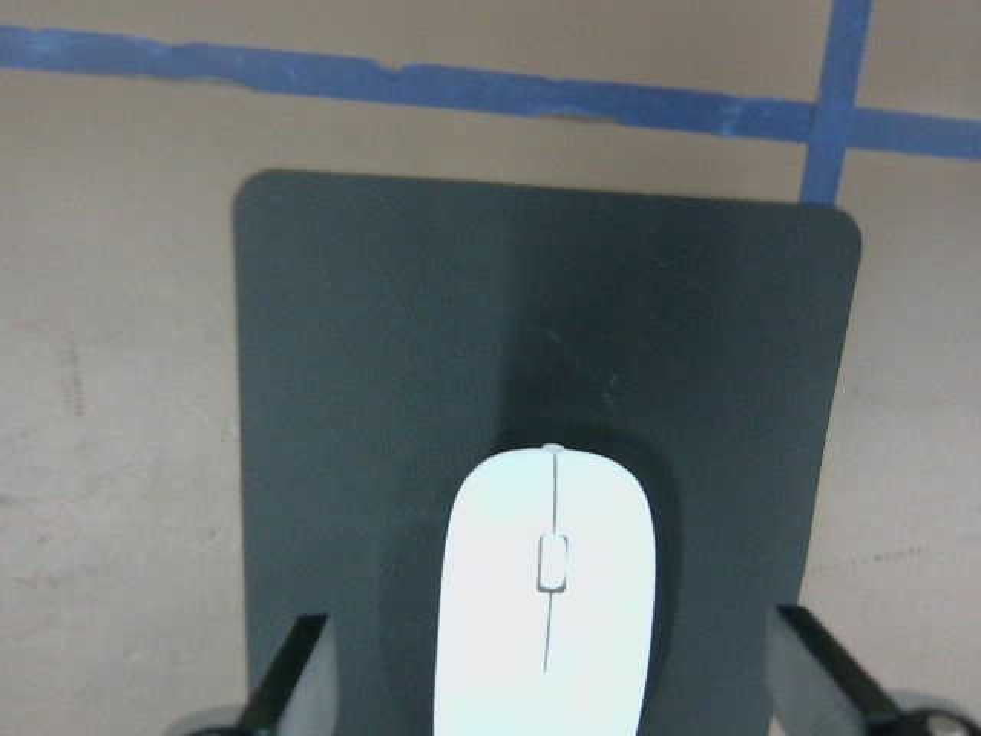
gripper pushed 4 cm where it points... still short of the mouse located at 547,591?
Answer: No
